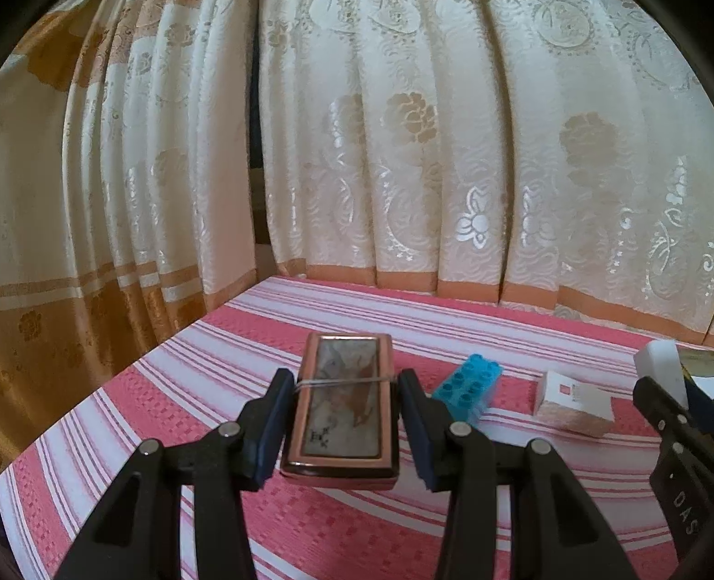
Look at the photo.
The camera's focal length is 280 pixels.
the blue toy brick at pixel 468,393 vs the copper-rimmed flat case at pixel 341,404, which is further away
The blue toy brick is farther.
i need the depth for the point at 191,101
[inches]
It's about 11.6 in away.
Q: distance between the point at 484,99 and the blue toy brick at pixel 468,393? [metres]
Straight line: 0.327 m.
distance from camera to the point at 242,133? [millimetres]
376 mm.
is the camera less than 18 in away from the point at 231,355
Yes.
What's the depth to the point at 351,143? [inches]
Around 14.1 in.
